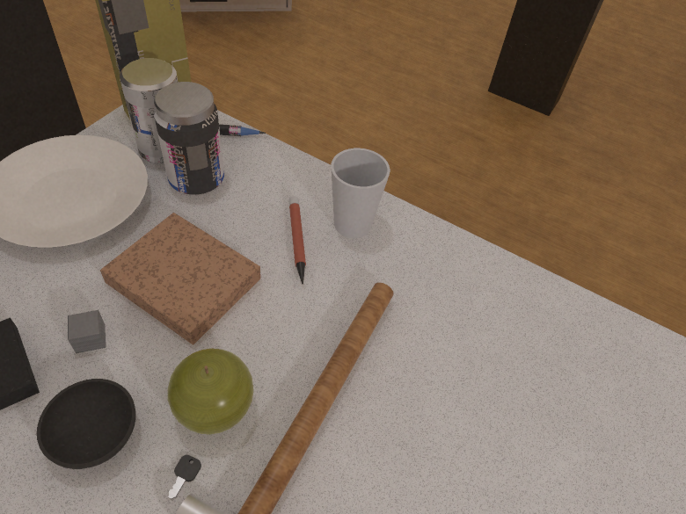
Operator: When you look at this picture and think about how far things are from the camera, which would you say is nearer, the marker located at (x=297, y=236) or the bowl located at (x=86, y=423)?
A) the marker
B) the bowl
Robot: B) the bowl
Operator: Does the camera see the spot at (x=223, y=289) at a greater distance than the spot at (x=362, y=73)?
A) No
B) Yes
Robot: A) No
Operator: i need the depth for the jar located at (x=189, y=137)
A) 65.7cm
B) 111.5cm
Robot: A) 65.7cm
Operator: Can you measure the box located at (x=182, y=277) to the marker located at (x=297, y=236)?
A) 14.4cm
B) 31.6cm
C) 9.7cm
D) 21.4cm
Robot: A) 14.4cm
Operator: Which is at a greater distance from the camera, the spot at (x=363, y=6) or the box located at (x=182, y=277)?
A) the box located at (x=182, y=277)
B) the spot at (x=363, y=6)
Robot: B) the spot at (x=363, y=6)
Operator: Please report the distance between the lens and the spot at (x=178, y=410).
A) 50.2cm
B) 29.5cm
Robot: A) 50.2cm
